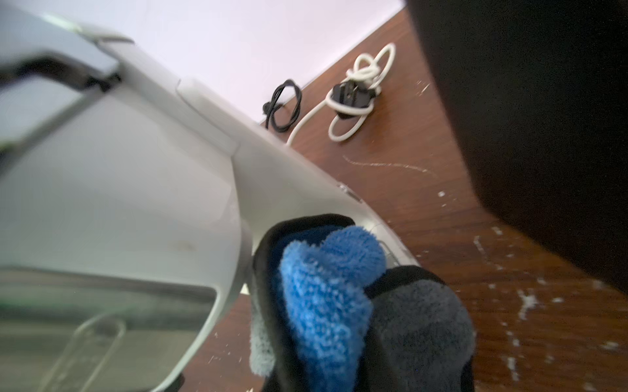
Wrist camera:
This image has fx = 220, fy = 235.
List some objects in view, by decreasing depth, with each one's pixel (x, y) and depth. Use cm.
- white power cord: [371, 75]; 27.5 cm
- black power plug: [353, 93]; 27.2 cm

